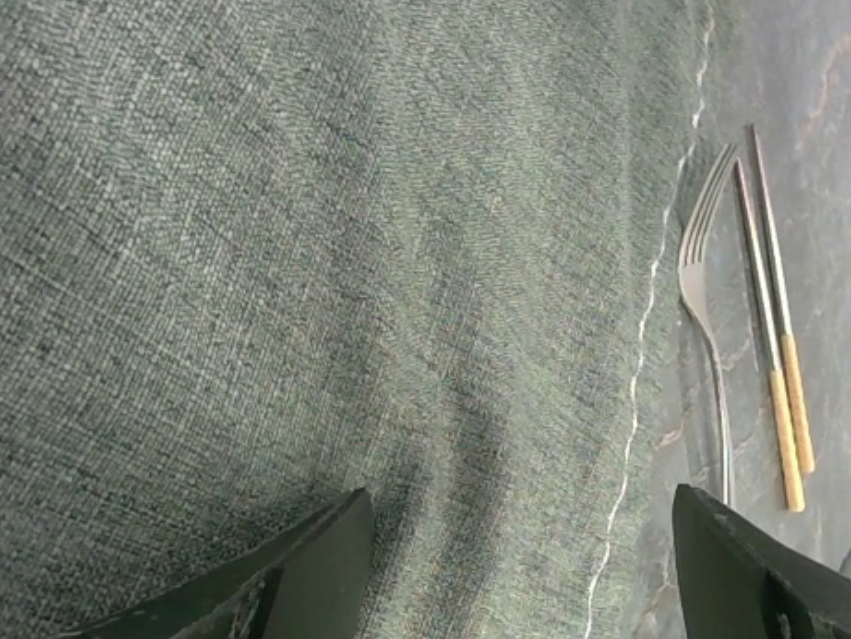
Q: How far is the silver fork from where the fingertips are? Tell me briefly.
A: Something like 0.181 meters.
